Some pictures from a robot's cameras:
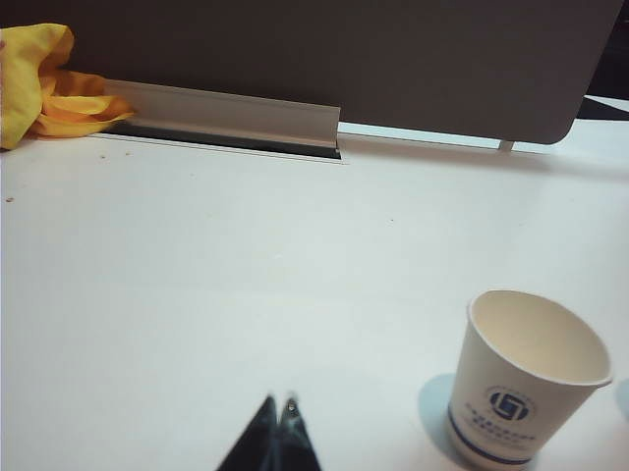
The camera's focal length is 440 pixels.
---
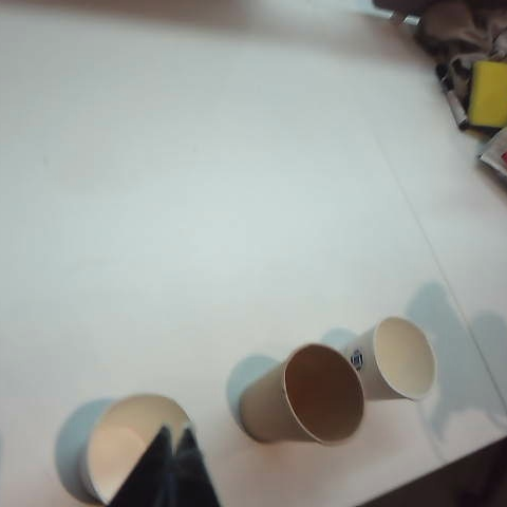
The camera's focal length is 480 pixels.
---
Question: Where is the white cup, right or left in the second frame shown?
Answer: left

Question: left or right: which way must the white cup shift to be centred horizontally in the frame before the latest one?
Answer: left

